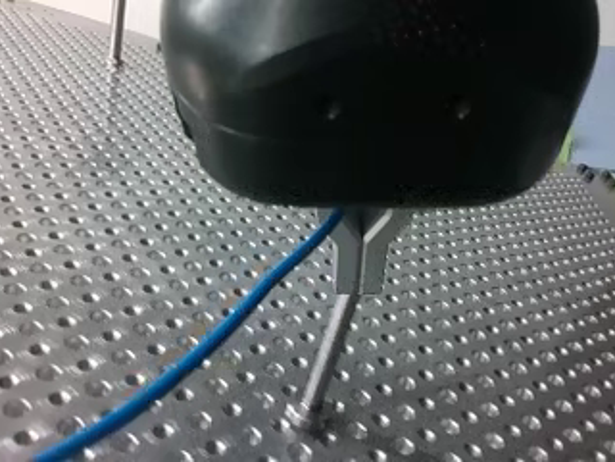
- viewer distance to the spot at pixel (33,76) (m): 0.51
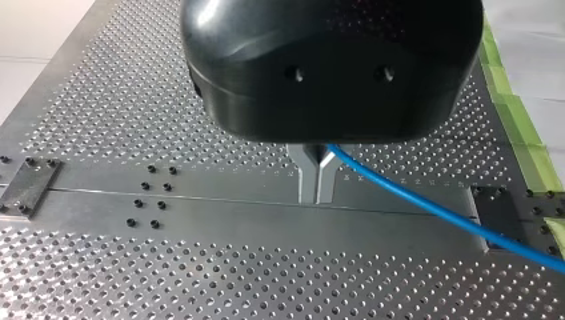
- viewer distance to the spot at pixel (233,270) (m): 0.48
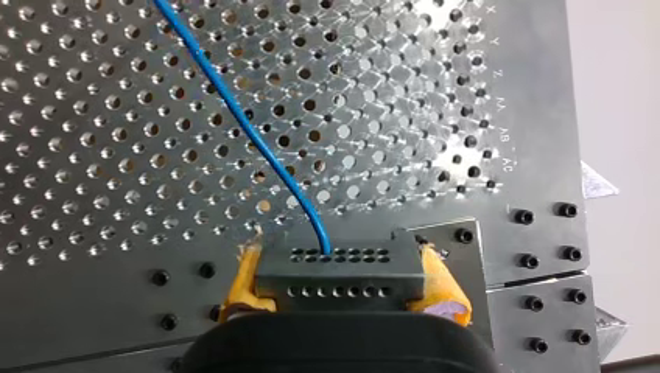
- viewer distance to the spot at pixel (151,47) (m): 0.29
